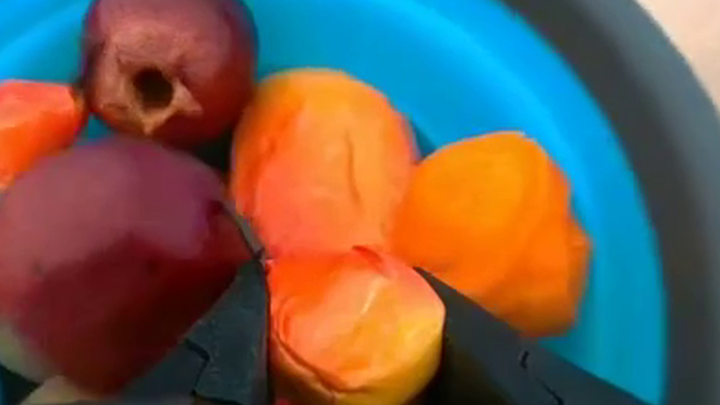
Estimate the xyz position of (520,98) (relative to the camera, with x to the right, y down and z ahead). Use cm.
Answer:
(3.7, -2.4, 14.5)

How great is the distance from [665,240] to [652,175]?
0.01 meters

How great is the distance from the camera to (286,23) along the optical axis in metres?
0.17

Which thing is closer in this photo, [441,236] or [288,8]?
[441,236]

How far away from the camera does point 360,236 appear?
0.13 m

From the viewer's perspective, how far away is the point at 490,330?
81 millimetres

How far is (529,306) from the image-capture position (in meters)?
0.11

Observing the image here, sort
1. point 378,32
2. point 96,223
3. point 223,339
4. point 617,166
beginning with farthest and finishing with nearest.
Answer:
1. point 378,32
2. point 617,166
3. point 96,223
4. point 223,339

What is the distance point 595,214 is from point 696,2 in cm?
34.4

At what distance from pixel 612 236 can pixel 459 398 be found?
0.07 meters

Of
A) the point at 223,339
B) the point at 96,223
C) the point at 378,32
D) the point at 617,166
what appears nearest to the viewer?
the point at 223,339

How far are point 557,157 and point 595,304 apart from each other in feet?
0.11

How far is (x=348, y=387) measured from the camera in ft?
0.26

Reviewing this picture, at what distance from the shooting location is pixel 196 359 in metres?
0.07

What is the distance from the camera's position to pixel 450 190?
0.380 feet

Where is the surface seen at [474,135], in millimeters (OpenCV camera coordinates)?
(28, -17, 153)

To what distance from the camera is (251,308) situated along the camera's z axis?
85 millimetres

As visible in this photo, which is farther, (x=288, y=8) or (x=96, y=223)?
(x=288, y=8)

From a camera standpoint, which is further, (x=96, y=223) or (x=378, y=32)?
(x=378, y=32)

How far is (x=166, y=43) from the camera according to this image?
0.13m

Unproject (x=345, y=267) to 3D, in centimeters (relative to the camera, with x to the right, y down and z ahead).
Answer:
(-0.2, 1.0, 9.0)

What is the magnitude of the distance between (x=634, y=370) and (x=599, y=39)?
0.06m
